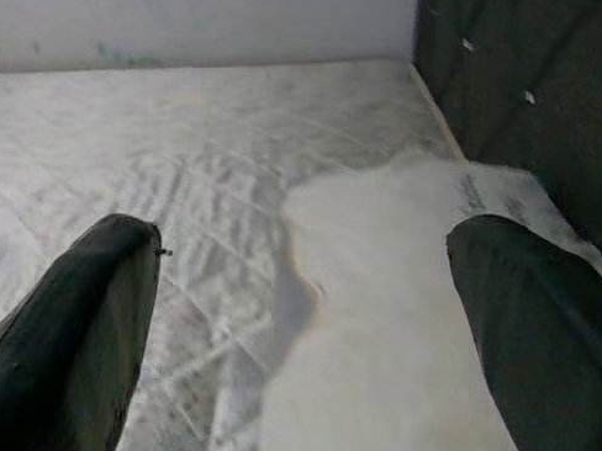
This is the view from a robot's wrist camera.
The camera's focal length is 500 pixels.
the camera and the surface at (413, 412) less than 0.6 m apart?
Yes.
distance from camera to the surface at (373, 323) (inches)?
14.9 in.
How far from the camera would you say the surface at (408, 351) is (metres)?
0.351 m.
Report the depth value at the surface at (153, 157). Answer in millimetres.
914 mm.
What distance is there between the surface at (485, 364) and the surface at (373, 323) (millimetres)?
287 mm.
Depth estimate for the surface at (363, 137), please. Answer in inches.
37.0 in.
